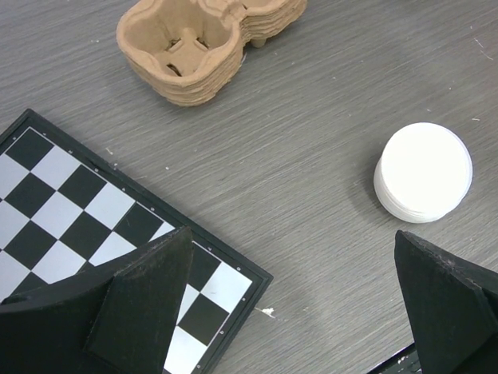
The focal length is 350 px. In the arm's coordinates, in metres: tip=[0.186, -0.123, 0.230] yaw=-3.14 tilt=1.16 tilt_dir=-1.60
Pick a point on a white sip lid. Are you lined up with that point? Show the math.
White sip lid: pixel (424, 169)
Going straight down, the gripper lands at: (279, 270)
Offset right in the image ~ 0.139 m
Offset up in the image ~ 0.094 m
Image right, in the arm's axes = (cos(yaw), sin(yaw)) = (cos(-3.14), sin(-3.14)) = (-1.000, -0.002)
Image up, in the arm's axes = (-sin(yaw), cos(yaw)) = (0.002, -1.000)
Move = offset right * image right + offset up * image up = 0.139 * (-1.000, -0.002) + 0.094 * (0.002, -1.000) = (-0.139, -0.094) m
Target = tip + move = (0.186, -0.123) + (-0.139, -0.094) = (0.047, -0.217) m
Length of the move = sqrt((-0.139)**2 + (-0.094)**2) = 0.168 m
Lined up (within 0.02 m)? 0.168 >= 0.02, so no
